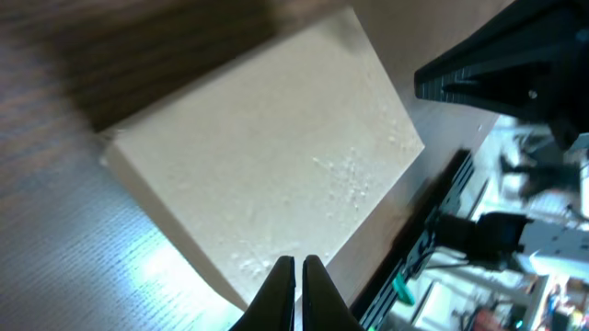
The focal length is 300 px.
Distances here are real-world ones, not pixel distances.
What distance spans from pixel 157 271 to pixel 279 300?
236 millimetres

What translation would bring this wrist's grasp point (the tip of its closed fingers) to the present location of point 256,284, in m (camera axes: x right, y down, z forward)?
(-0.026, 0.045, 0.102)

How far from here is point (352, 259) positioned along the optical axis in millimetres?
438

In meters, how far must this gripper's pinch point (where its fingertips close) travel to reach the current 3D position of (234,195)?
0.095

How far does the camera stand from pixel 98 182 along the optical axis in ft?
0.732

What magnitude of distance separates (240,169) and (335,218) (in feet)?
0.315

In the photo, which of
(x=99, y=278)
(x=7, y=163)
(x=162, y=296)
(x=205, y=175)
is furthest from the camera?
(x=162, y=296)

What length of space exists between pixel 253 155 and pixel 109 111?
12.3 cm

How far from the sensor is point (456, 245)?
1.629ft

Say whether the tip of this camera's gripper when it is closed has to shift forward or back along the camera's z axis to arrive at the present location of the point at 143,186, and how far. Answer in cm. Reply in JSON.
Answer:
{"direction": "forward", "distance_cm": 5.9}

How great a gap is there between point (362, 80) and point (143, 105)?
17.7 cm

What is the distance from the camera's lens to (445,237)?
511mm

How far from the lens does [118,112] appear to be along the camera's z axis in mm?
226

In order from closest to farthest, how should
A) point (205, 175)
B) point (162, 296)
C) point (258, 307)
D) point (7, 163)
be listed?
point (258, 307)
point (205, 175)
point (7, 163)
point (162, 296)

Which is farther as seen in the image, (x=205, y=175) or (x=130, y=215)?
(x=130, y=215)

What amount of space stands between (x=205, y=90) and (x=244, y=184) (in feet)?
0.195

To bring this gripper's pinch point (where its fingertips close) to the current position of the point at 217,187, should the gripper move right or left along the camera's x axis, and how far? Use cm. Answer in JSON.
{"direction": "left", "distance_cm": 4.5}

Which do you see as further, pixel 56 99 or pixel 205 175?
pixel 56 99

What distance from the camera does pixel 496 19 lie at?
163mm

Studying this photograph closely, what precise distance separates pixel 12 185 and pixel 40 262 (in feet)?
0.187

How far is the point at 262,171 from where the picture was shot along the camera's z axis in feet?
0.633

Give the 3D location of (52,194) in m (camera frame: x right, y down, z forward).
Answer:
(-0.171, 0.020, 0.207)

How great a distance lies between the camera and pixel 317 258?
0.088 metres

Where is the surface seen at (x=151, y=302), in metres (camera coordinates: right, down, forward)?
(-0.128, 0.120, 0.260)

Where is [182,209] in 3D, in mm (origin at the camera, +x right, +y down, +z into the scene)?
(-62, 23, 163)

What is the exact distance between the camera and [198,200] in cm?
16.8

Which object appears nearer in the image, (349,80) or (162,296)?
(349,80)
